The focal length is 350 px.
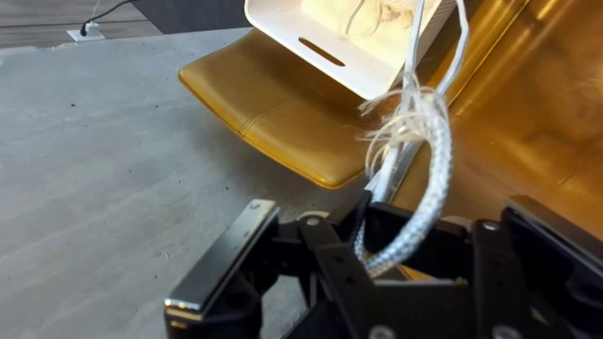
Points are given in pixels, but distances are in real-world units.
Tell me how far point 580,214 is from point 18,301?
80.0cm

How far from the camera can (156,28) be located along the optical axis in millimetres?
2093

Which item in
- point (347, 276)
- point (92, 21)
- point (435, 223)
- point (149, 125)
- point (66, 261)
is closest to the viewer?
point (347, 276)

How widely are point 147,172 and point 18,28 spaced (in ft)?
5.20

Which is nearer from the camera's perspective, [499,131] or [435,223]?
[435,223]

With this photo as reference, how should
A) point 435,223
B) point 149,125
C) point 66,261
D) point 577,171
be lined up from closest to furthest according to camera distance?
point 435,223 → point 66,261 → point 577,171 → point 149,125

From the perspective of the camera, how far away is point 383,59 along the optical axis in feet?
2.10

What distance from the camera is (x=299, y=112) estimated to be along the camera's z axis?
594mm

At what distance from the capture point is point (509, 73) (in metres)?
0.54

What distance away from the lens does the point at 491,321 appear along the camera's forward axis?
0.237 ft

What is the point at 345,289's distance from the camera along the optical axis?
8.5 cm

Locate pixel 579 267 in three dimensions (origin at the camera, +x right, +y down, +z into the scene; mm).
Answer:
(80, 28, 100)

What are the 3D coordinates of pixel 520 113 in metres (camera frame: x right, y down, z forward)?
(0.353, -0.090, 0.554)

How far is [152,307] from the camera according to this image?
0.46m

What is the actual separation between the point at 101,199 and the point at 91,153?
0.10 m

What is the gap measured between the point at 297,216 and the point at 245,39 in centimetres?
37.3

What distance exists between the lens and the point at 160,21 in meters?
2.10

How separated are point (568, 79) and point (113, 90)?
0.79 metres

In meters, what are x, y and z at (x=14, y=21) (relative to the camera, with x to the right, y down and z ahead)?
(-1.341, -0.694, 1.618)

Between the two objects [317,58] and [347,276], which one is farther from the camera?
[317,58]

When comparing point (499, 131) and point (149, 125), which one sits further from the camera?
point (149, 125)

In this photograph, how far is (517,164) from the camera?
0.58 metres

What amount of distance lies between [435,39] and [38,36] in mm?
1834
